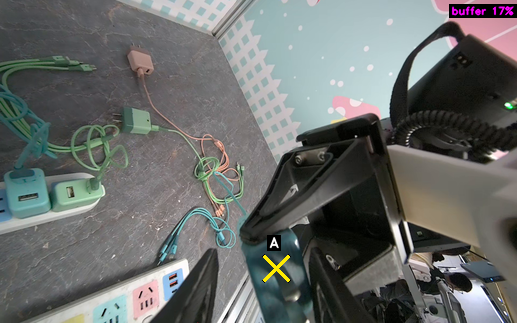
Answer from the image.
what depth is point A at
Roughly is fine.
8 cm
